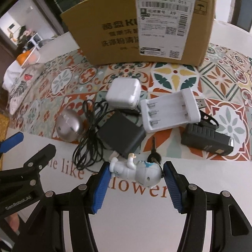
The z-distance from the camera to point (64, 82) is 10.3 inches.
The distance from the camera to point (53, 108) is 9.6 inches.
Of the figurine at pixel (135, 171) and point (64, 46), nearest the camera position is the figurine at pixel (135, 171).
